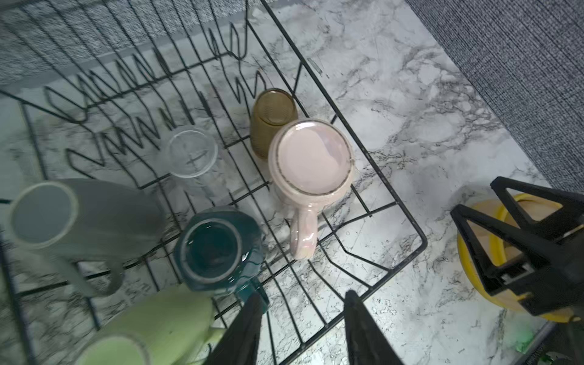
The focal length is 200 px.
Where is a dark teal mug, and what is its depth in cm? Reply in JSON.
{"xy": [217, 250], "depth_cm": 16.7}
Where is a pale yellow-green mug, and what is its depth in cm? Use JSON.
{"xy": [161, 332], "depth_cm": 16.5}
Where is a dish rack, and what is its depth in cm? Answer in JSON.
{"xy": [137, 92], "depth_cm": 32.9}
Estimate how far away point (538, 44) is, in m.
0.37
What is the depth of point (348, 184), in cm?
19.0
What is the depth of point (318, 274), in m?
0.29
